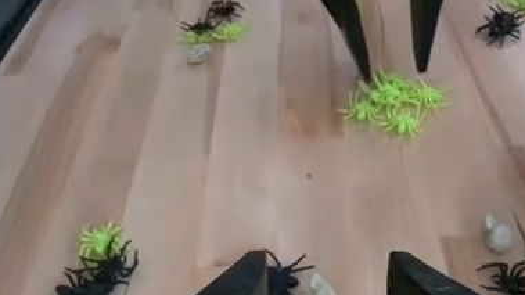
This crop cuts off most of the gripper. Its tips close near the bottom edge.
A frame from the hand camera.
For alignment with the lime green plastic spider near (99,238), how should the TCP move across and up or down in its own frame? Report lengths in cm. It's 11.9 cm to the left and 5.2 cm down.
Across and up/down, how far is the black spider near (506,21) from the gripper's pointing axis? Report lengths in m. The alignment correction needed for the black spider near (506,21) in the gripper's frame is 0.159 m to the right and 0.064 m up.
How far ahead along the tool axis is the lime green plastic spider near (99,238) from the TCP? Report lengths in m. 0.129 m or so.
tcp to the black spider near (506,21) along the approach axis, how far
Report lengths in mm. About 292 mm along the axis.
